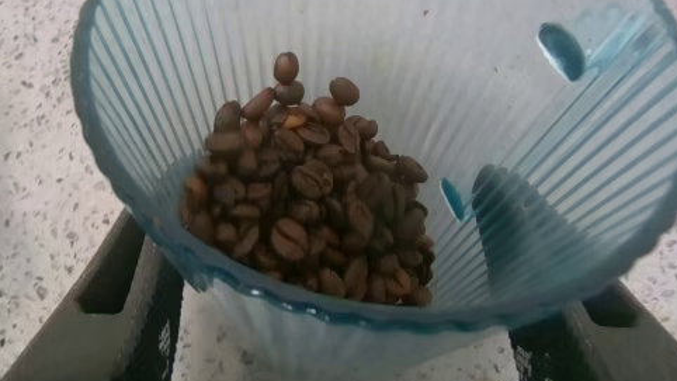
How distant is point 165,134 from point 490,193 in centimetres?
8.8

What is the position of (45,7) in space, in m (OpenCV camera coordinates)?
(-0.135, -0.084, 0.199)

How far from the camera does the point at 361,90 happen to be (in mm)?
145

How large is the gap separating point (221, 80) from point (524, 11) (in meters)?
0.08

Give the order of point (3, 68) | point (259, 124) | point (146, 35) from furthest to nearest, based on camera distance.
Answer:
point (3, 68) > point (259, 124) > point (146, 35)

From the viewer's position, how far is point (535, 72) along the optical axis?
4.64 inches

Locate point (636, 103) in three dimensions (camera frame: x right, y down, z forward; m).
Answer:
(0.059, -0.017, 0.095)

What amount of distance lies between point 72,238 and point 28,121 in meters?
0.06

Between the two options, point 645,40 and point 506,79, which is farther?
point 506,79

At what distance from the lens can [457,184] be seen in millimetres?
144

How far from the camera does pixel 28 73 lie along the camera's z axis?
0.18 meters

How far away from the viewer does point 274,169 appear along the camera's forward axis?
0.12 metres

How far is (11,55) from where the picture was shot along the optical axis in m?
0.19

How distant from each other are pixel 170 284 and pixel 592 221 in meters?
0.09

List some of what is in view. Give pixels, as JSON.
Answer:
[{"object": "ribbed blue-grey cup", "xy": [417, 152]}]

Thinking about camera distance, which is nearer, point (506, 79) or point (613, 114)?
point (613, 114)

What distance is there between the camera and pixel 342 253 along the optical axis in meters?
0.11

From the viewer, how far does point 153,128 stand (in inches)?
3.85
